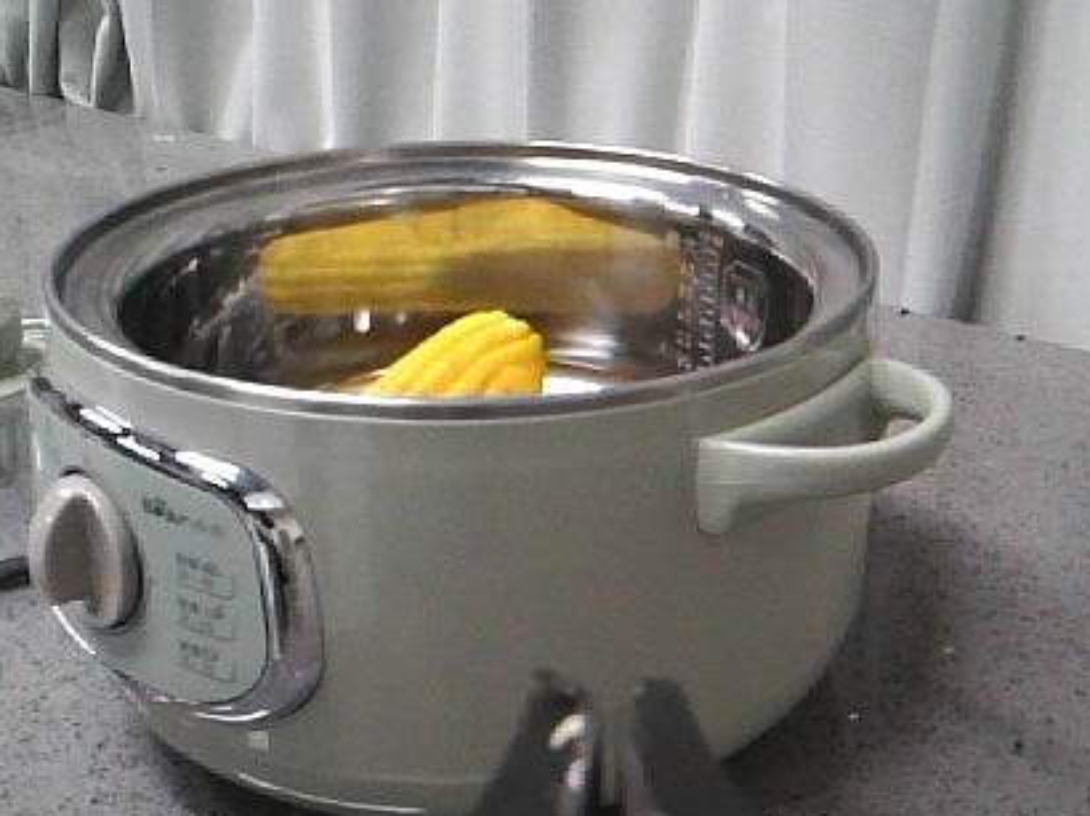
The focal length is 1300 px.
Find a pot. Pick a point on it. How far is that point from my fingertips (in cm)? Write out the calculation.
Where the fingertips would meet: pixel (610, 772), depth ~ 11.7 cm
Pot: pixel (514, 554), depth ~ 29.7 cm
Ahead = object depth - fingertip depth = 29.7 - 11.7 = 18.0 cm
Right of the fingertips ~ -2.1 cm
Down from the fingertips ~ -0.1 cm
Straight-line distance = sqrt(ahead**2 + right**2 + down**2) = sqrt(18.0**2 + (-2.1)**2 + (-0.1)**2) = 18.1 cm
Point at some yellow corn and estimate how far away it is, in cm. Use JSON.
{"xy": [463, 357], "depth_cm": 40.6}
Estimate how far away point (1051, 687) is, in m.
0.417
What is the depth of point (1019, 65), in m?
0.667
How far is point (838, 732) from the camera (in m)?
0.394
